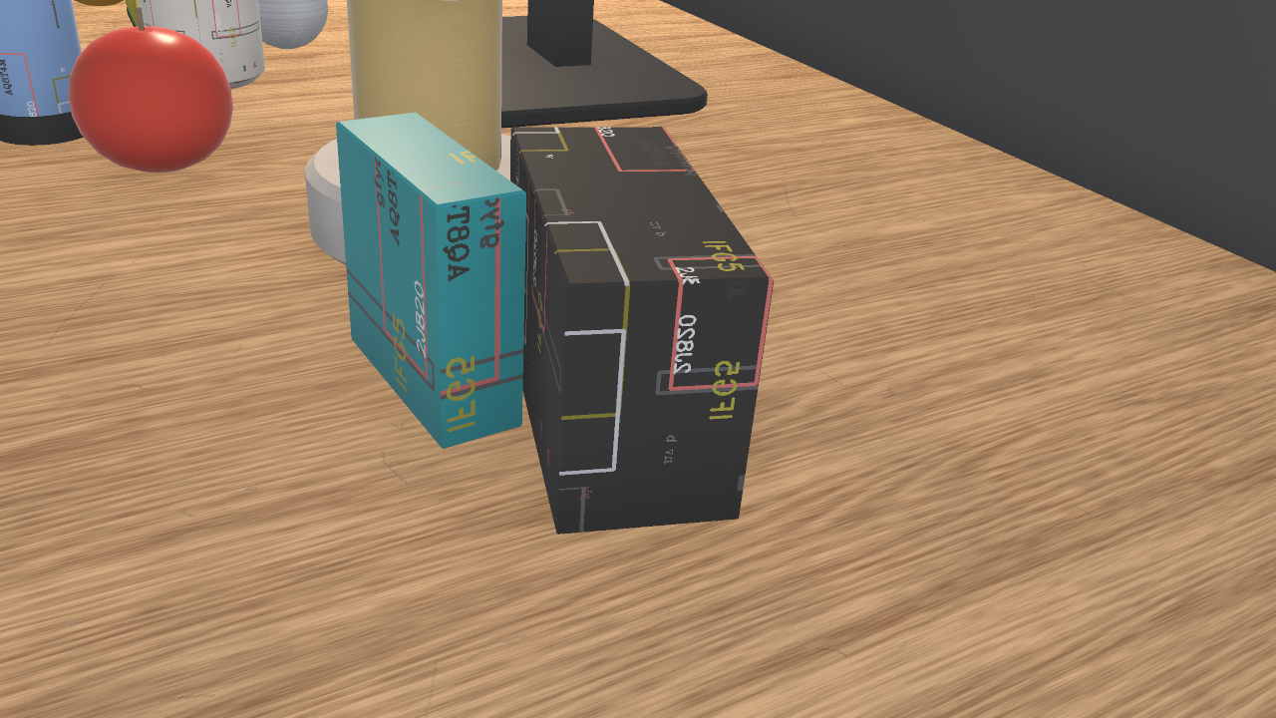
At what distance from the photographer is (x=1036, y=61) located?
0.619 m

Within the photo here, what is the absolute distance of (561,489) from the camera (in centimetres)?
30.8

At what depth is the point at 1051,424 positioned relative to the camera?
0.389 metres

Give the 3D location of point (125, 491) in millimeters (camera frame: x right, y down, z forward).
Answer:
(-152, 39, 321)

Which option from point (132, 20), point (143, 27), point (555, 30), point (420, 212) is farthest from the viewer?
point (132, 20)

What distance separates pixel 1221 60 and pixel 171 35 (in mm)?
502

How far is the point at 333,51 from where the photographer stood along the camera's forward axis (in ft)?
2.425

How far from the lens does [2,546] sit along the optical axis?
296 mm

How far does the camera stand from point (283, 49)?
2.411 ft

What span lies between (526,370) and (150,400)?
0.126 metres

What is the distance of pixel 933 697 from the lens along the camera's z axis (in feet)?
0.895

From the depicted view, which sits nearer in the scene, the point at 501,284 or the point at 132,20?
the point at 501,284

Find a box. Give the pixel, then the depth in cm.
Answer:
[635,330], 28.7 cm

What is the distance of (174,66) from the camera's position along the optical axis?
19.59 inches

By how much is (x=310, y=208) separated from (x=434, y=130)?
12.4 centimetres

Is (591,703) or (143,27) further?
(143,27)

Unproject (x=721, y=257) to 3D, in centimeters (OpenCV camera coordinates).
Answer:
(2.3, -2.8, 29.6)

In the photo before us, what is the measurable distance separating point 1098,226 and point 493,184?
0.365 m
